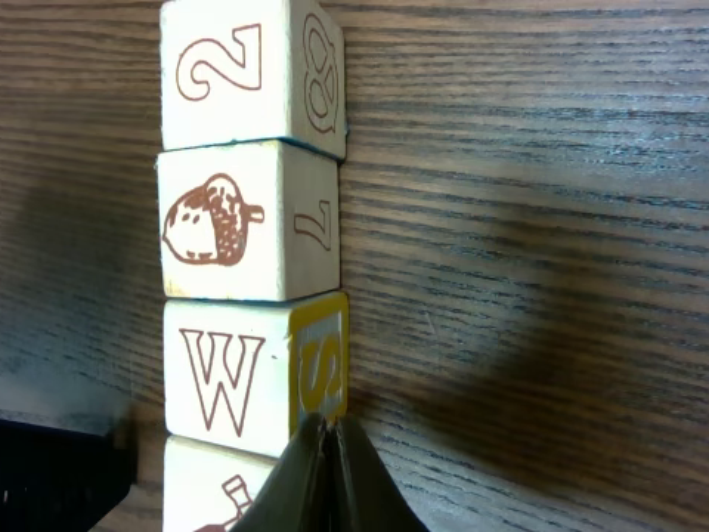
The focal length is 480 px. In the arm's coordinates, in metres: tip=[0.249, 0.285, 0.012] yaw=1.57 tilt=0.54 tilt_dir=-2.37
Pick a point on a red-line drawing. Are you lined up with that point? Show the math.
Red-line drawing: at (206, 52)
Going straight down, the gripper lands at: (361, 405)
Gap right in the image ≈ -0.022 m
Gap up in the image ≈ 0.076 m
Image right, in the arm's axes = (cos(yaw), sin(yaw)) = (cos(1.57), sin(1.57)) = (0.001, 1.000)
Image up, in the arm's axes = (-sin(yaw), cos(yaw)) = (-1.000, 0.001)
Move = gap right × image right + gap up × image up = -0.022 × (0.001, 1.000) + 0.076 × (-1.000, 0.001) = (-0.076, -0.022) m
New position = tip + move = (0.249, 0.285) + (-0.076, -0.022) = (0.173, 0.263) m
Distance to move = √((-0.076)² + (-0.022)²) = 0.079 m
Lined up (within 0.02 m)? 0.079 ≥ 0.02, so no
